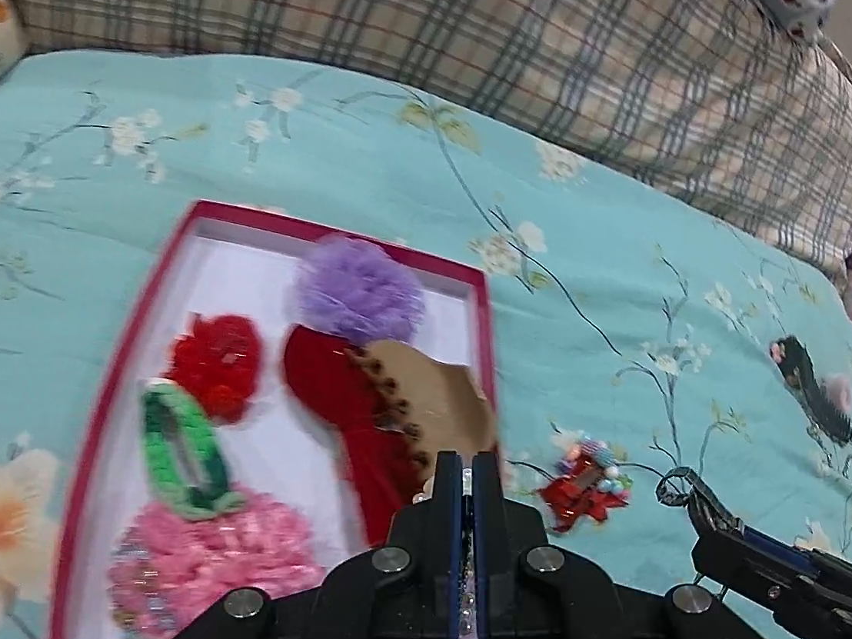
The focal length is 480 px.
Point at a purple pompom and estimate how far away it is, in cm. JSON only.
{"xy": [358, 289], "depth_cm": 27.9}
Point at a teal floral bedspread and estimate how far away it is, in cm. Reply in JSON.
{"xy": [641, 270], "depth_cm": 43.3}
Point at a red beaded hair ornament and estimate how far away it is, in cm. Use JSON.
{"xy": [584, 489], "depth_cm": 29.1}
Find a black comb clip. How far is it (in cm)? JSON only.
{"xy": [822, 397], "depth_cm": 43.2}
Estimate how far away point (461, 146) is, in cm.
39.9
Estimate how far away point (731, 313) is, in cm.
45.0
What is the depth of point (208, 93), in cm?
32.2
